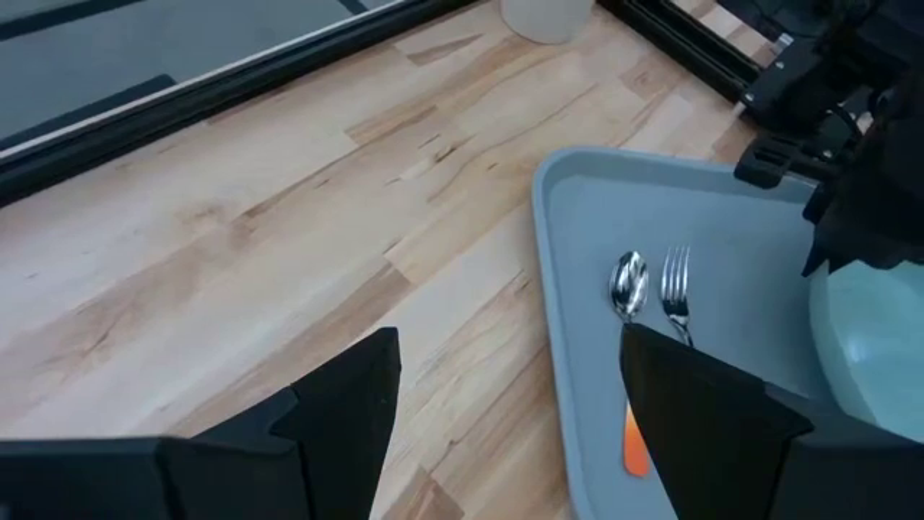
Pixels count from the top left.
<question>The gripper must shift which way to line up with the fork near x=676, y=286, left or right?
[A] right
[B] left</question>
<answer>A</answer>
<question>I'm aiming for the spoon near x=628, y=282: left or right from here?
[A] left
[B] right</question>
<answer>B</answer>
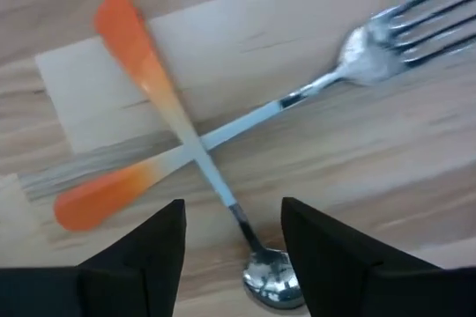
<question>The gripper must shift which way to line up with the spoon near x=187, y=132, left or right?
[A] left
[B] right</question>
<answer>A</answer>
<question>I'm aiming for the fork near x=274, y=106: left or right from here?
[A] right
[B] left</question>
<answer>A</answer>
